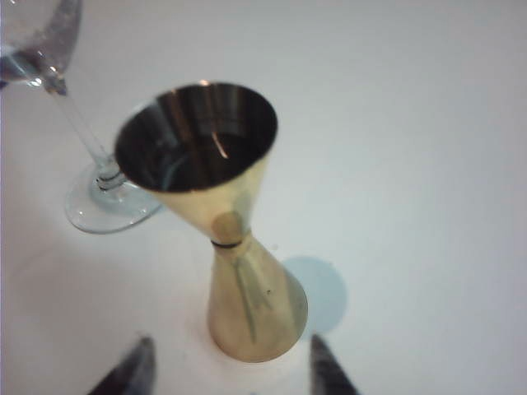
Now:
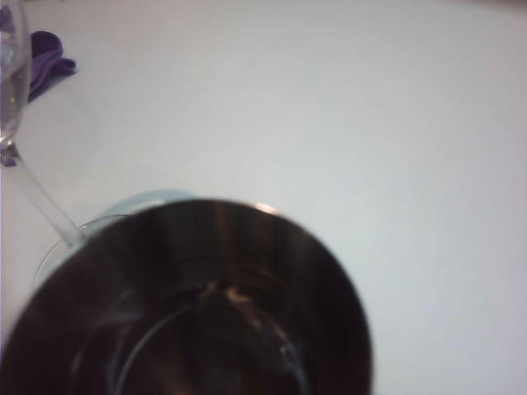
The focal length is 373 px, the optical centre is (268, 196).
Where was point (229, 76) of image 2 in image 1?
[212, 36]
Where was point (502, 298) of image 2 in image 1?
[429, 190]
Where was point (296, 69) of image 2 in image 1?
[272, 30]
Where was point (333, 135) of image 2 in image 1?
[305, 83]
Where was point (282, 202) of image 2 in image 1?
hidden
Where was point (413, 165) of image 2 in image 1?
[369, 103]
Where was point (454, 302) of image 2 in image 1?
[395, 195]
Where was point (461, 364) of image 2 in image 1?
[398, 232]
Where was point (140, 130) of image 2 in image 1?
[137, 84]
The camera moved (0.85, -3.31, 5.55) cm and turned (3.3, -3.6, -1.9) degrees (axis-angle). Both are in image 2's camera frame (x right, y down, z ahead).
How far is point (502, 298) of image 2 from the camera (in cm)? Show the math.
Match in image 1: (429, 190)
Lens distortion: small
Corrected for the turn = (429, 190) rotated by (-3.3, 3.6, 1.9) degrees = (458, 218)
Disparity in y = 218 - 298 = -80 px
Pixels from centre = 218 - 196 = 22 px
Depth = (focal length * move down - pixels from centre * move ahead) / disparity = (373 * (-3.31) - 22 * 5.55) / (-80) = (-1234.63 - 122.1) / (-80) = -1356.73 / (-80) = 17.0 cm
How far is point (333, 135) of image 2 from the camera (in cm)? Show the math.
Match in image 1: (305, 83)
Lens distortion: small
Corrected for the turn = (305, 83) rotated by (-3.3, 3.6, 1.9) degrees = (331, 107)
Disparity in y = 107 - 135 = -28 px
Pixels from centre = 107 - 196 = -89 px
Depth = (focal length * move down - pixels from centre * move ahead) / disparity = (373 * (-3.31) - (-89) * 5.55) / (-28) = (-1234.63 - (-493.95)) / (-28) = -740.68 / (-28) = 26.5 cm
